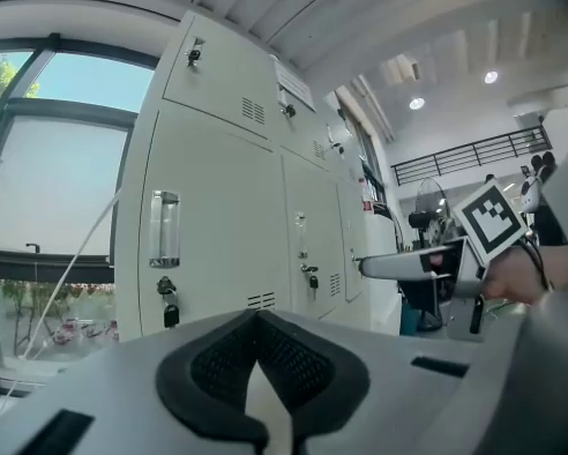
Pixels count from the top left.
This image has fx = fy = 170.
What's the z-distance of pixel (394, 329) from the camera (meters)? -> 0.892 m.
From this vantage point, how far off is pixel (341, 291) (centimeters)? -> 55.2 cm.
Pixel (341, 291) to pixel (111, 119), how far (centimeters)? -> 138.0 cm.
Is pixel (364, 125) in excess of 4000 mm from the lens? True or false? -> True.
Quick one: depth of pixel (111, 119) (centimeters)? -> 57.8 cm.
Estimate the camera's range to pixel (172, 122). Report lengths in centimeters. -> 22.9 cm.
